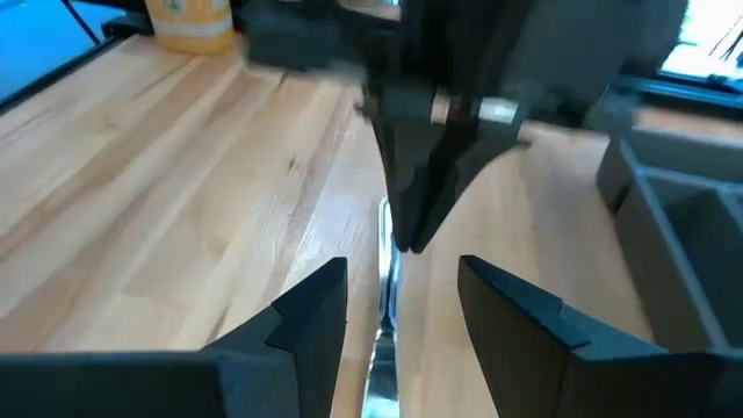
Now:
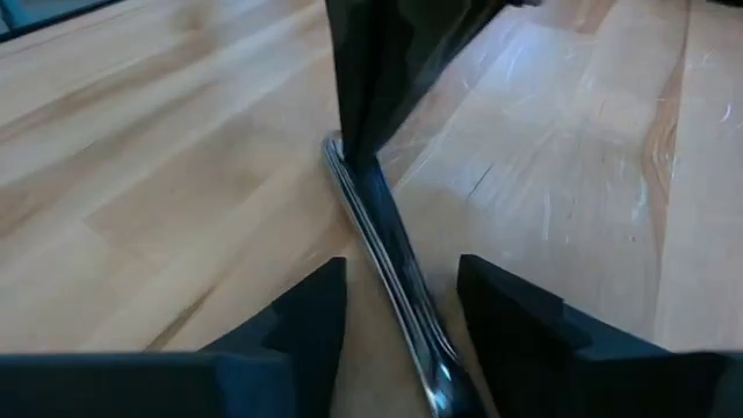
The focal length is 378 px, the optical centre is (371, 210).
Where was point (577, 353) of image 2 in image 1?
on the gripper
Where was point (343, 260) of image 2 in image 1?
on the gripper
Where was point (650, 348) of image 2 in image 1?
on the gripper
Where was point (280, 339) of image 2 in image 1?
on the gripper
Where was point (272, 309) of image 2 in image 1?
on the gripper
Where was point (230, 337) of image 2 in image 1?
on the gripper
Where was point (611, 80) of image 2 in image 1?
hidden
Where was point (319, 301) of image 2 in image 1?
on the gripper
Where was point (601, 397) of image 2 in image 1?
on the gripper
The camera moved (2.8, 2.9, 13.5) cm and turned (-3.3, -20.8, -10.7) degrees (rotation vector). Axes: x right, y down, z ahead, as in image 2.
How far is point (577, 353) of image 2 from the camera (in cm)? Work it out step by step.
In image 1: it moves with the camera, so can't triangulate
Estimated depth ~ 5.7 cm
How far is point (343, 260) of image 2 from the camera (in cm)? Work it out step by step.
In image 1: it moves with the camera, so can't triangulate
Estimated depth ~ 9.5 cm
